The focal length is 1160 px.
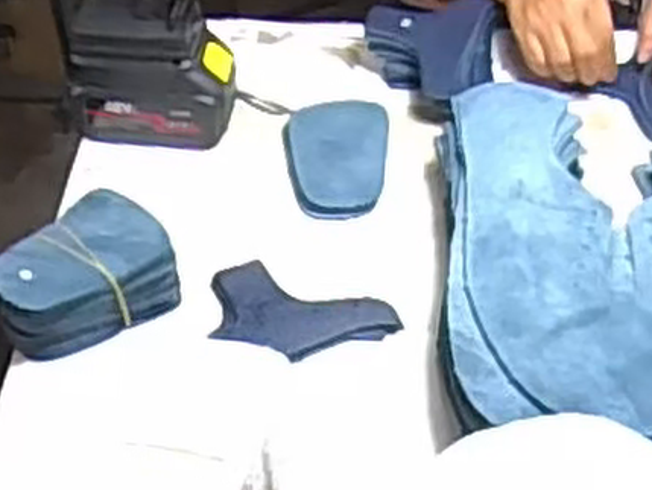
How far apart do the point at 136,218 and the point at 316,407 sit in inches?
6.64

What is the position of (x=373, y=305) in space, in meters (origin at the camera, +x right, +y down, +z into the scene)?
(0.030, 0.038, 0.736)

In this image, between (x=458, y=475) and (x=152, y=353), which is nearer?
(x=458, y=475)

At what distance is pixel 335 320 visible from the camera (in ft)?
2.399

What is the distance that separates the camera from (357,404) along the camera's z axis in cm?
69.6

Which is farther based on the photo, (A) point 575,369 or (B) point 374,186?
(B) point 374,186

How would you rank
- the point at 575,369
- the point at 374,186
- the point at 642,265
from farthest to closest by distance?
the point at 374,186 → the point at 642,265 → the point at 575,369

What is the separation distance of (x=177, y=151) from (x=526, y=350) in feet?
1.120

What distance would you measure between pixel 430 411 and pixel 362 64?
36.4 centimetres

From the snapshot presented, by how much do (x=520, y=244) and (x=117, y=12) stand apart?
339 millimetres

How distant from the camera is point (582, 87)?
0.930m

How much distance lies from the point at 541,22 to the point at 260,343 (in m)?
0.355

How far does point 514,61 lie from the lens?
0.946 meters

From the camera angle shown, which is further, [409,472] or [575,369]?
[575,369]

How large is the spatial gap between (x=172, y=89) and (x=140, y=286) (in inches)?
7.04

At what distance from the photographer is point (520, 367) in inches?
24.73

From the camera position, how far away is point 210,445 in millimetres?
675

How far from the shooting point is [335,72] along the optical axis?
0.954m

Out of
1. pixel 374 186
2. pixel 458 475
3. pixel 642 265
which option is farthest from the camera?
pixel 374 186

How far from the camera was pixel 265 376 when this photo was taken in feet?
2.309

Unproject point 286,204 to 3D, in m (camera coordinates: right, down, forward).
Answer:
(-0.029, -0.029, 0.839)

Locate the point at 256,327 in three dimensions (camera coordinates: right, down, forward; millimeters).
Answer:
(-44, 52, 729)

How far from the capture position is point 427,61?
889mm
